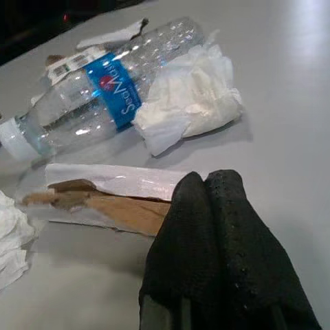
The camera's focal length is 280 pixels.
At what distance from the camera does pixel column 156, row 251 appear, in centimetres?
7cm
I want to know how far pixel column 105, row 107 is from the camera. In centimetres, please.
20cm
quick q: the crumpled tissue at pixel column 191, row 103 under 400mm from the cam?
Yes
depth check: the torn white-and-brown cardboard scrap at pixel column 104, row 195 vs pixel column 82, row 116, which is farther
Pixel column 82, row 116
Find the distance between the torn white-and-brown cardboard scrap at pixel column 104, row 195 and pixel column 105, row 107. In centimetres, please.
8cm
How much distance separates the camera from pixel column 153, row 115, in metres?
0.16m
